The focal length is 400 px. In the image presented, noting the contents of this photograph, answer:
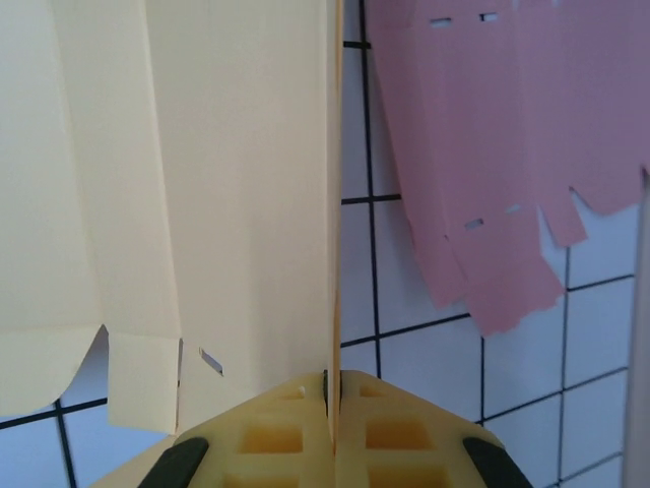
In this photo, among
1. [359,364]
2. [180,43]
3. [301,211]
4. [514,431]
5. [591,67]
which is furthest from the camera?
[514,431]

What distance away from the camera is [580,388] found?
1.288 feet

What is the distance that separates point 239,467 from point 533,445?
1.357 ft

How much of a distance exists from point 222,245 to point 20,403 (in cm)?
13.7

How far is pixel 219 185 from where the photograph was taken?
0.140 metres

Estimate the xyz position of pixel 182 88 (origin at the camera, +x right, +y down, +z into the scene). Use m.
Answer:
(-0.052, -0.058, 0.145)

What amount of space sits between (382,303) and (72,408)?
7.89 inches

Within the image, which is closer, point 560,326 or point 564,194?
point 564,194

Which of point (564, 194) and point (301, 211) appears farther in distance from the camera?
point (564, 194)

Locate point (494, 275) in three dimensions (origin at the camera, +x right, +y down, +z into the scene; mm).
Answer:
(136, 21, 320)

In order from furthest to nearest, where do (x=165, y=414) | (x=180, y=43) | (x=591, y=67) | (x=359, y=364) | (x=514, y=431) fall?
(x=514, y=431) > (x=591, y=67) > (x=359, y=364) > (x=165, y=414) > (x=180, y=43)

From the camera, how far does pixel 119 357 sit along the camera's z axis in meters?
0.180

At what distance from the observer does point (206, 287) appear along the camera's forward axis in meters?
0.155

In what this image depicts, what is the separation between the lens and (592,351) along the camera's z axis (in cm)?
39.2

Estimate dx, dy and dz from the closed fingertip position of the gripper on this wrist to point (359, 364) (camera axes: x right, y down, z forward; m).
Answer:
(0.023, 0.049, 0.196)

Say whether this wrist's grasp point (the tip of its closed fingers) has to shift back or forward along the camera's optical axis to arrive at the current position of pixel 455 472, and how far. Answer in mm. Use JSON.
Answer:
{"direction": "back", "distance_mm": 39}

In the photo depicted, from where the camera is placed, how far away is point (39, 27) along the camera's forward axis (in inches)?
6.88

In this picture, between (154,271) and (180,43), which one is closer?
(180,43)

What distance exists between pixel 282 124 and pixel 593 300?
1.273 ft

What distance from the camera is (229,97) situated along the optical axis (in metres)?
0.129

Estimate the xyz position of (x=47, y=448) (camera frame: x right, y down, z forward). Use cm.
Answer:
(-15.2, 11.0, 21.8)

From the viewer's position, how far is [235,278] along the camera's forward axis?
0.464 feet

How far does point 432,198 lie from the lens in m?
0.290

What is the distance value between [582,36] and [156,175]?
0.356 metres

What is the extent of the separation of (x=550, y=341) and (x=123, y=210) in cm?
36.7

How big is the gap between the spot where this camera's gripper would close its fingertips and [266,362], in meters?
0.046

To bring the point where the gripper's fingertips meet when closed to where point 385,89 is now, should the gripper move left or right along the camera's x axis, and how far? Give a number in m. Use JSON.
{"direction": "right", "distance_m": 0.038}
